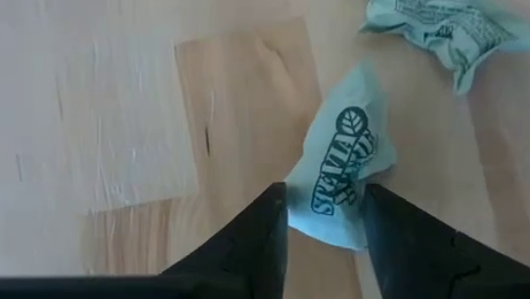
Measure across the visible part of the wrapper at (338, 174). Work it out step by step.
Actual span ≈ 5.1 cm
Edges: (316, 239), (373, 73)
Span in pixels = √((373 - 316)² + (239 - 73)²) = 176 px
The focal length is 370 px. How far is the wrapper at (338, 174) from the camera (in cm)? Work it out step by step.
Distance from the camera = focal length × actual span / span in pixels = 370 × 5.1 / 176 = 10.7 cm
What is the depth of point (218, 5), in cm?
11.8
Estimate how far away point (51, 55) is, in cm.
12.1
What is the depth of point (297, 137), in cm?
11.6
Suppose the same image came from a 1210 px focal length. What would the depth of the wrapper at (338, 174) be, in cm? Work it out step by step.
Distance from the camera = focal length × actual span / span in pixels = 1210 × 5.1 / 176 = 35.1 cm
